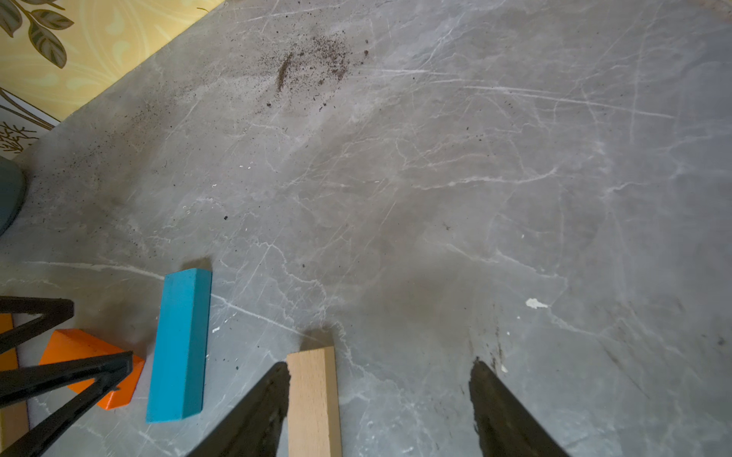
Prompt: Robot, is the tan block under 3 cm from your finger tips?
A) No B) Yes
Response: A

